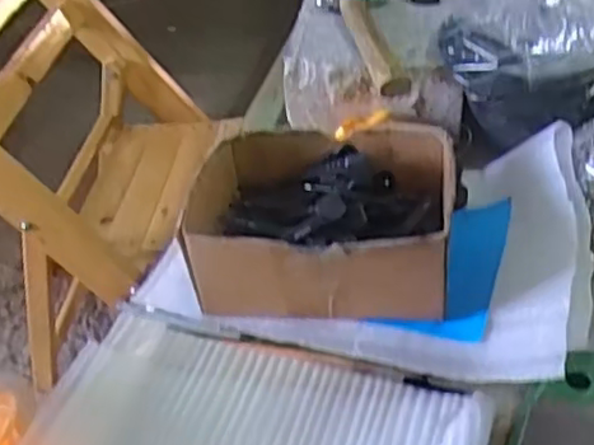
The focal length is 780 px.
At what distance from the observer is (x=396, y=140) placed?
0.528 meters

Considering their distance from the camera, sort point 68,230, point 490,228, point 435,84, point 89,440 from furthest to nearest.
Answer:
1. point 68,230
2. point 435,84
3. point 490,228
4. point 89,440

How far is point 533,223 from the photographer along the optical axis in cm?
49.7

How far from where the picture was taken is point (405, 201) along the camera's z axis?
51.1cm

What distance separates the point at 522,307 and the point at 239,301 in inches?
6.77

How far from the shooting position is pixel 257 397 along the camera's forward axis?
17.96 inches

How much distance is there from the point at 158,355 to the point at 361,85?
252 mm

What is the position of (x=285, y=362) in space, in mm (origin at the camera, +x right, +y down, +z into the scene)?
(-7, 85, 472)

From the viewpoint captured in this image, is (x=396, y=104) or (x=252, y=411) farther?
(x=396, y=104)

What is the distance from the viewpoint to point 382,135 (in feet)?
1.735

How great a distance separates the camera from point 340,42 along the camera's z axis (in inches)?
23.38

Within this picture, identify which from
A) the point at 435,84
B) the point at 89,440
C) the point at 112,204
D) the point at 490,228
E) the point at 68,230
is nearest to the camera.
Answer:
the point at 89,440

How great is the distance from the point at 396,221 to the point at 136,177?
2.010ft

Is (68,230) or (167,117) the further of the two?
(167,117)

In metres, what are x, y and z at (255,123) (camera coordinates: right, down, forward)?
(-0.037, -0.087, 0.685)

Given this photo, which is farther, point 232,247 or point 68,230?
point 68,230

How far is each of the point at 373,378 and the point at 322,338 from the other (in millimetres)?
39

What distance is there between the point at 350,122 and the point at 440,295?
0.194 m

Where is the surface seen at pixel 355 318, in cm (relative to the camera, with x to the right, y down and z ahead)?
(3.6, 5.9, 47.7)

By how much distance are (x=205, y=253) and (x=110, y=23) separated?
2.182 ft

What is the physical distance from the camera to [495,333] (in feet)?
1.488

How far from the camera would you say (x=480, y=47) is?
0.534m

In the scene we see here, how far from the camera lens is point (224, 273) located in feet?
1.527
